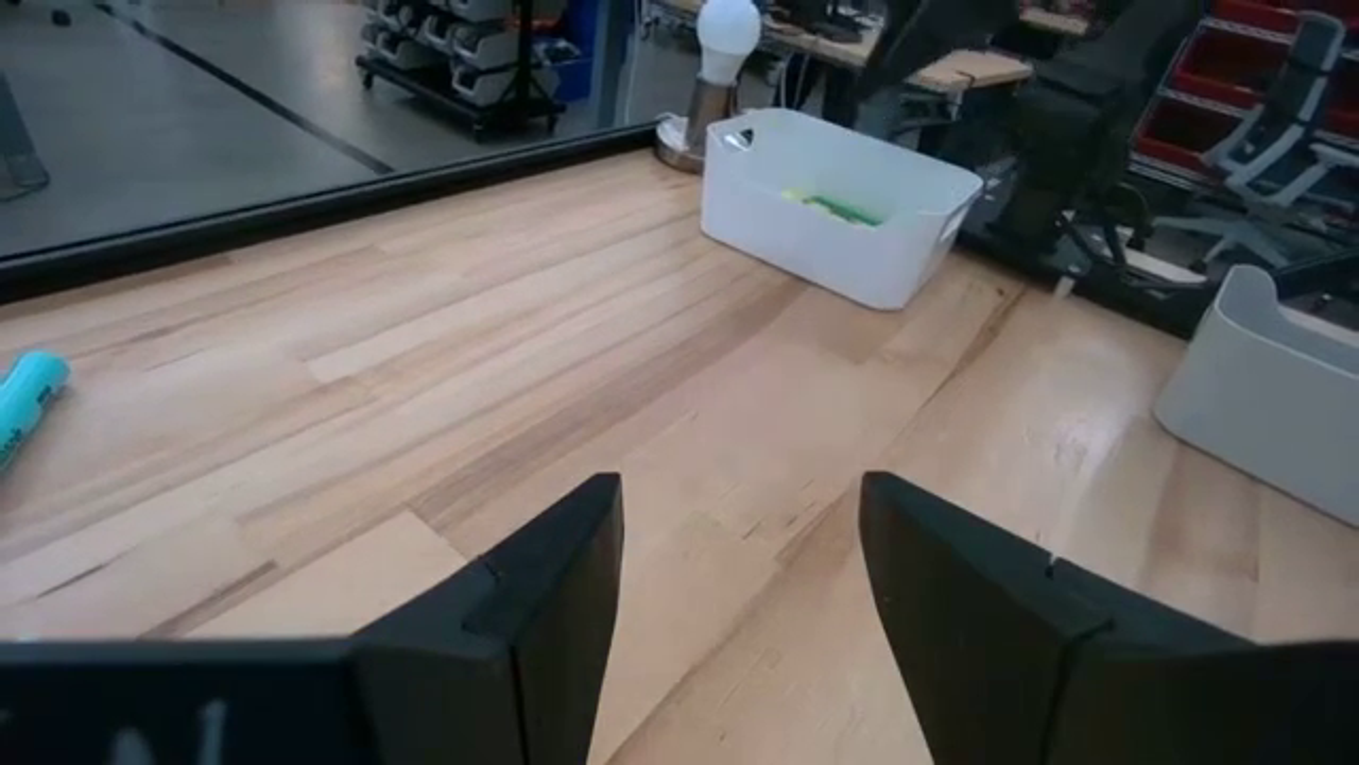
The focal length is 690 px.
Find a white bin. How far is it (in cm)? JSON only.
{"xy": [810, 158], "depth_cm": 61.3}
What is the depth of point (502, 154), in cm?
58.8
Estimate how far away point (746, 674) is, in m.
0.259
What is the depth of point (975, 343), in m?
0.497
